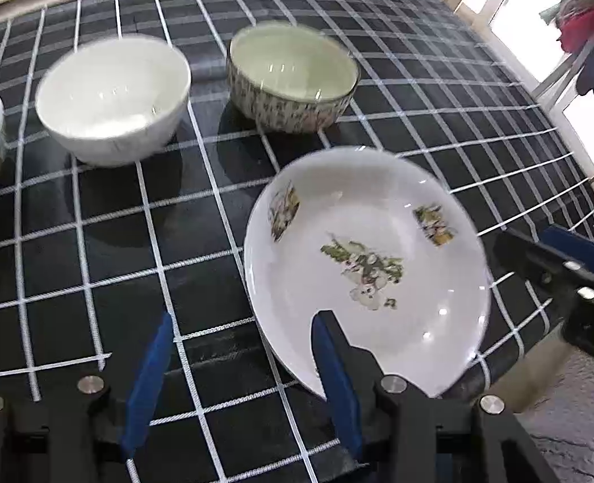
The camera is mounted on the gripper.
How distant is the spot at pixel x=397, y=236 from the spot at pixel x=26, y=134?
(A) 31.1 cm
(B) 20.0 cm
A

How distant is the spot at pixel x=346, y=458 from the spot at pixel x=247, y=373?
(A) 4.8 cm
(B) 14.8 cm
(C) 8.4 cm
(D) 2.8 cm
C

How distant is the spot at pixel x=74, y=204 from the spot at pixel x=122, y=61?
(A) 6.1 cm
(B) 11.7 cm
B

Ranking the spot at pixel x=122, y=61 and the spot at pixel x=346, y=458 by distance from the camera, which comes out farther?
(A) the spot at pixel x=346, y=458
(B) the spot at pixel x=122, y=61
B

